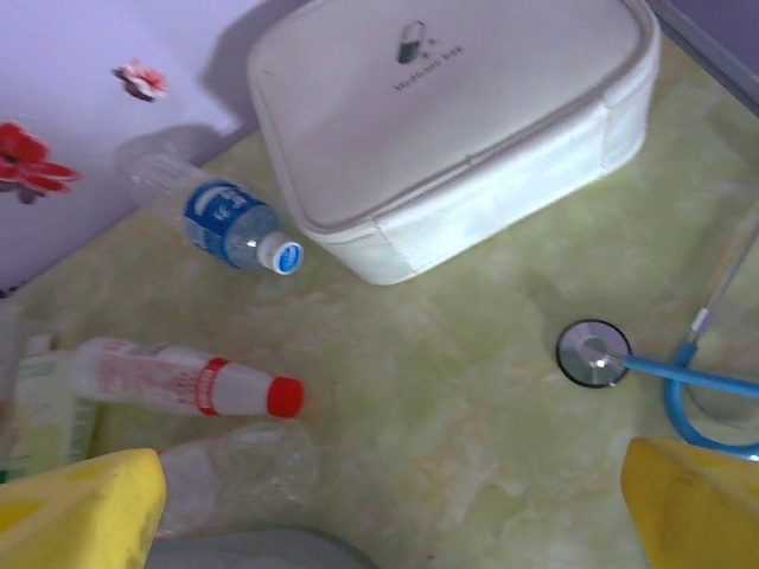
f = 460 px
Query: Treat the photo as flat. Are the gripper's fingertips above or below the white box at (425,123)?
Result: below
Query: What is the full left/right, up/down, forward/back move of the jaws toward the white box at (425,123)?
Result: 26 millimetres right, 42 millimetres up, 249 millimetres forward
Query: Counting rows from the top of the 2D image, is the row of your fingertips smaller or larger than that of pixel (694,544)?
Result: smaller
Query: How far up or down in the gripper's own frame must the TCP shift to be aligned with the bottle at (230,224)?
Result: 42 millimetres down
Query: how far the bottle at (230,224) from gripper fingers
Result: 326 millimetres
